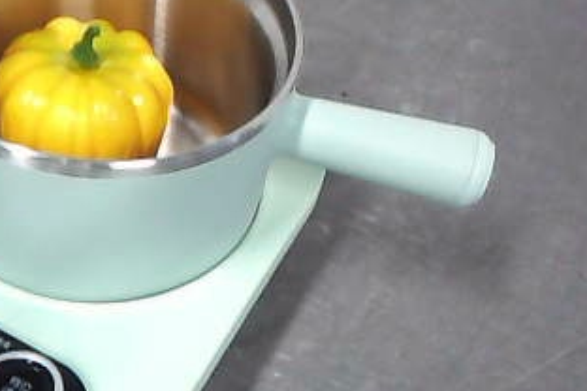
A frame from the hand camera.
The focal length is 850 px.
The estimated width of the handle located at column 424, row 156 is 2.8 centimeters.
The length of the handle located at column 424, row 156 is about 7.7 centimeters.
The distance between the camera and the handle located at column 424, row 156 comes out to 33.1 centimeters.
